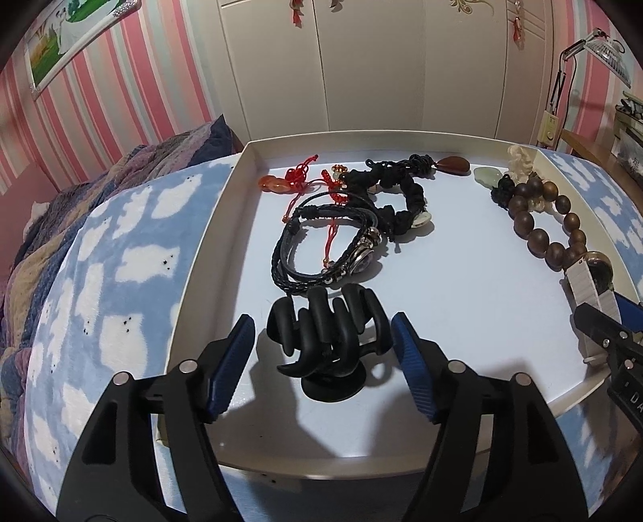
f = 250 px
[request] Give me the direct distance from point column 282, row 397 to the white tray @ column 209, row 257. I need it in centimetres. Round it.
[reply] 9 cm
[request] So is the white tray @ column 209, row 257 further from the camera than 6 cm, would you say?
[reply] yes
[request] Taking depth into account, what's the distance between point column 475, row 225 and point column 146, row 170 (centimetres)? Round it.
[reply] 113 cm
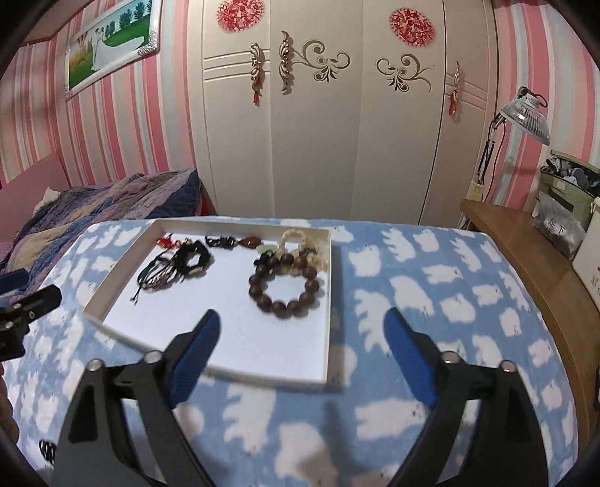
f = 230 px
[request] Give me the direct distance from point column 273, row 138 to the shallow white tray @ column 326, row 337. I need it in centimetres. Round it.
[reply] 96 cm
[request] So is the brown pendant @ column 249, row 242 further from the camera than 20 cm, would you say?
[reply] yes
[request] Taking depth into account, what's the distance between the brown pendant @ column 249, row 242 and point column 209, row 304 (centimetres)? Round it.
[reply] 13 cm
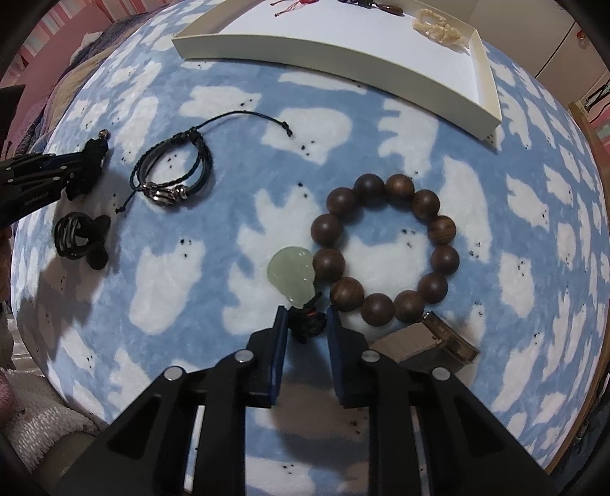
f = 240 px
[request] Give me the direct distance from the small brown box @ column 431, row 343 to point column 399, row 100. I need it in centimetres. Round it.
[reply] 18 cm
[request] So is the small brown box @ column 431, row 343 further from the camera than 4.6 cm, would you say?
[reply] yes
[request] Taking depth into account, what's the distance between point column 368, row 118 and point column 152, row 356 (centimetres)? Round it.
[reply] 24 cm
